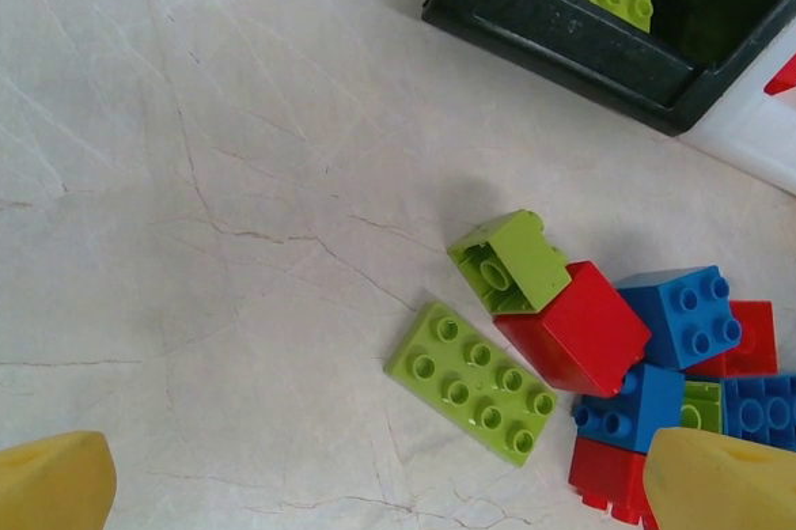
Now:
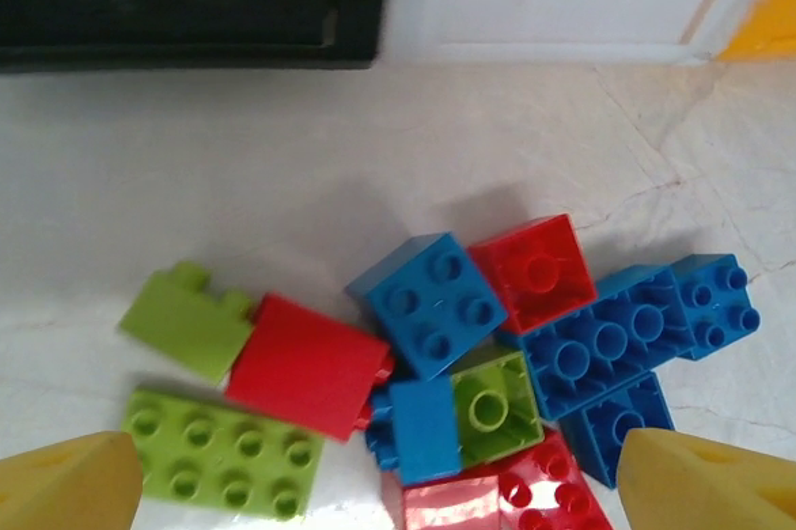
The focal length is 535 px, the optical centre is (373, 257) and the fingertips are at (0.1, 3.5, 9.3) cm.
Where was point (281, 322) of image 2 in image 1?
[590, 285]
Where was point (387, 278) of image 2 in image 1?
[667, 281]
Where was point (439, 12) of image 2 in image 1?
[743, 118]
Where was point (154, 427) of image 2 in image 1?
[453, 335]
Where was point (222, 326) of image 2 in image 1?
[554, 268]
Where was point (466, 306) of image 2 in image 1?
[722, 323]
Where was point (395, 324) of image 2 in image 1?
[671, 316]
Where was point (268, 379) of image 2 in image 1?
[571, 322]
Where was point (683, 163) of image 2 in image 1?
out of view
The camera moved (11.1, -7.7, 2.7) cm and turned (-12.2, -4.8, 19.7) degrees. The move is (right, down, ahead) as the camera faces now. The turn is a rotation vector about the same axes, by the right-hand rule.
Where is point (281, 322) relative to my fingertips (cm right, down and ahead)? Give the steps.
Match in image 1: (590, 285)
Lens distortion: small
Without the rotation = (590, 285) rotated by (12.2, 4.8, -19.7) degrees = (627, 83)
Disparity in x = 627 - 281 = 346 px
Pixels from centre = 627 - 373 = 254 px
Depth = (focal length × move right - pixels from centre × move ahead) / disparity = (535 × 11.1 - 254 × 2.7) / 346 = (5938.5 - 685.8) / 346 = 5252.7 / 346 = 15.2 cm
Right of the camera = (x - centre x) × depth / focal length = (281 - 373) × 15.2 / 535 = -2.6 cm
Down from the camera = (y - centre y) × depth / focal length = (322 - 257) × 15.2 / 535 = 1.8 cm
Offset = (right, down, depth) - fingertips = (-2.6, 1.8, 15.2) - (0.1, 3.5, 9.3) = (-2.7, -1.7, 5.9) cm
Between the fingers? no
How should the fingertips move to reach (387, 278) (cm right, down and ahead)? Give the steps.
Match in image 1: (667, 281)
Lens distortion: small
Without the rotation = (667, 281) rotated by (12.2, 4.8, -19.7) degrees = (709, 48)
Disparity in x = 709 - 387 = 322 px
Pixels from centre = 709 - 373 = 336 px
Depth = (focal length × move right - pixels from centre × move ahead) / disparity = (535 × 11.1 - 336 × 2.7) / 322 = (5938.5 - 907.2) / 322 = 5031.3 / 322 = 15.6 cm
Right of the camera = (x - centre x) × depth / focal length = (387 - 373) × 15.6 / 535 = 0.4 cm
Down from the camera = (y - centre y) × depth / focal length = (278 - 257) × 15.6 / 535 = 0.6 cm
Offset = (right, down, depth) - fingertips = (0.4, 0.6, 15.6) - (0.1, 3.5, 9.3) = (0.3, -2.9, 6.3) cm
Between the fingers? no
